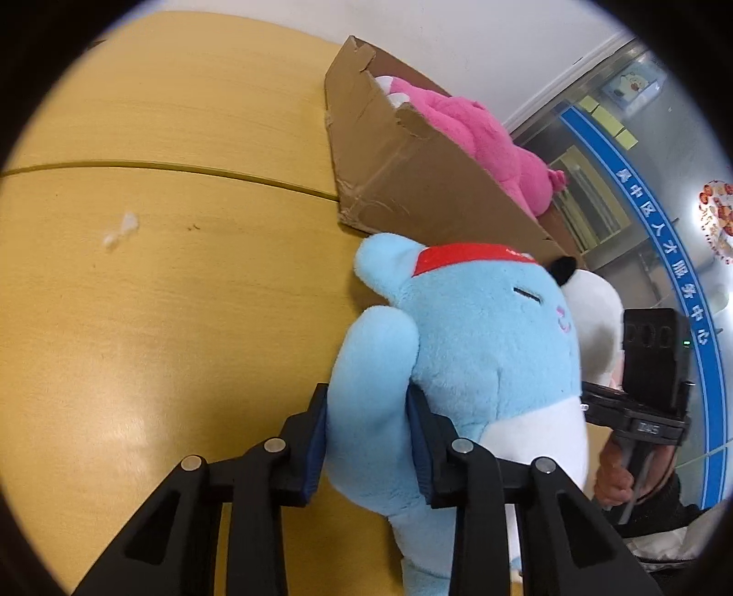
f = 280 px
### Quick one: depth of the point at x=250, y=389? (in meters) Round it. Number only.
0.11

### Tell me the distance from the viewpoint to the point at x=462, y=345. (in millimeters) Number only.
102

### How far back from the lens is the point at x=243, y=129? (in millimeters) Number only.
171

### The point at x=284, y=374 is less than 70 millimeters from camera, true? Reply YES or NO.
NO.

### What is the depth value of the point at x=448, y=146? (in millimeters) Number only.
128

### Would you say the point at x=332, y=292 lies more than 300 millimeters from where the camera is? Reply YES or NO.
NO.

